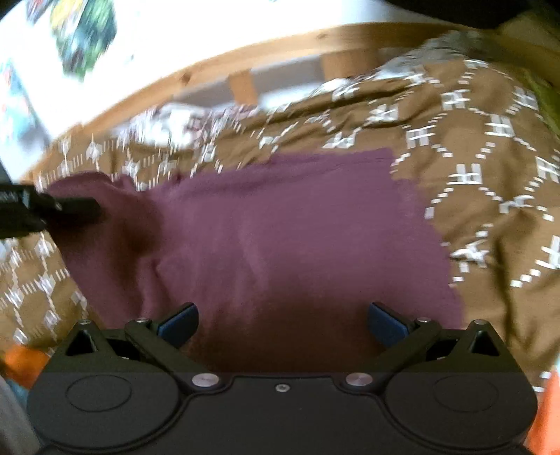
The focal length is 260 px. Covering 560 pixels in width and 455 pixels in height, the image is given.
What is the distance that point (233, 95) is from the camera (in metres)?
0.483

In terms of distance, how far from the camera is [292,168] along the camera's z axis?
297 mm

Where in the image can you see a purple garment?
(280, 228)

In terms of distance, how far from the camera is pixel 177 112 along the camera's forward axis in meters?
0.488

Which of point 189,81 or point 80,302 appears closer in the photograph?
point 80,302

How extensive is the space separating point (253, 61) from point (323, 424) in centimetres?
54.5

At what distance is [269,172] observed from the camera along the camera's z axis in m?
0.304

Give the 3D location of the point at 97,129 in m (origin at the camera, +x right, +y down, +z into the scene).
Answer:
(-0.494, -0.295, 0.519)

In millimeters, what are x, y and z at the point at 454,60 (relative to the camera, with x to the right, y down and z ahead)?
(216, -226, 216)

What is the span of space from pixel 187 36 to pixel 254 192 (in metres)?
0.460

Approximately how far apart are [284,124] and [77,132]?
0.622 m

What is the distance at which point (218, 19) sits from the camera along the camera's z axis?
1.313 feet

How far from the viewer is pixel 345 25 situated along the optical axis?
1.161 feet

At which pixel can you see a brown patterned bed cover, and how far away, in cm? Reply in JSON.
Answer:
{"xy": [490, 140], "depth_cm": 19.2}

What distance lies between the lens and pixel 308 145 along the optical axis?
0.311 m

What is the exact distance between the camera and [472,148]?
207 millimetres

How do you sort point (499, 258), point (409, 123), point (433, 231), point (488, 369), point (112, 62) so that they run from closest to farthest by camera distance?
point (488, 369) → point (499, 258) → point (433, 231) → point (409, 123) → point (112, 62)

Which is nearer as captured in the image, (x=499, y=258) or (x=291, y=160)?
(x=499, y=258)

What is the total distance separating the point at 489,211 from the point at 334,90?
24.6 cm
